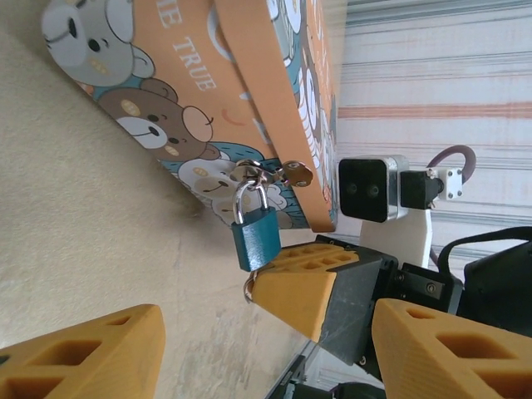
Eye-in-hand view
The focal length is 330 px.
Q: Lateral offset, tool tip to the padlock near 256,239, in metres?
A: 0.004 meters to the left, more or less.
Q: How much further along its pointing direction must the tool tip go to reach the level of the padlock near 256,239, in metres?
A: Approx. 0.059 meters.
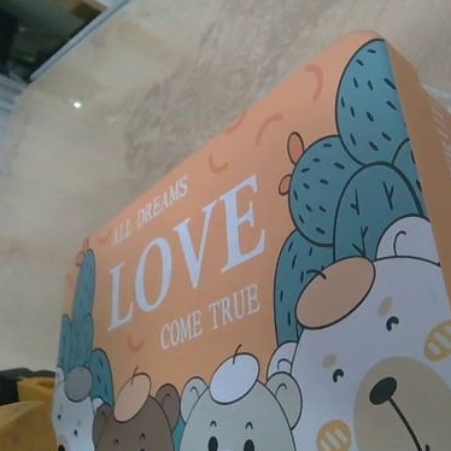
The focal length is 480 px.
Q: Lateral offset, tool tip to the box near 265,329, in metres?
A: 0.006 meters to the left, more or less.
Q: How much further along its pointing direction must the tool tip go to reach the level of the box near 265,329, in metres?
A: Approx. 0.027 meters.
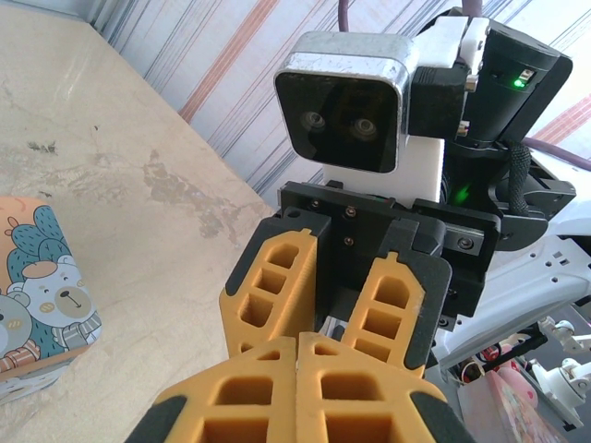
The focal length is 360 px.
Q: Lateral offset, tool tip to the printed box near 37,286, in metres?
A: 0.171 meters to the left, more or less.
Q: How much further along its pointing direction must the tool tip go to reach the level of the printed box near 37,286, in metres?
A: Approx. 0.123 meters.
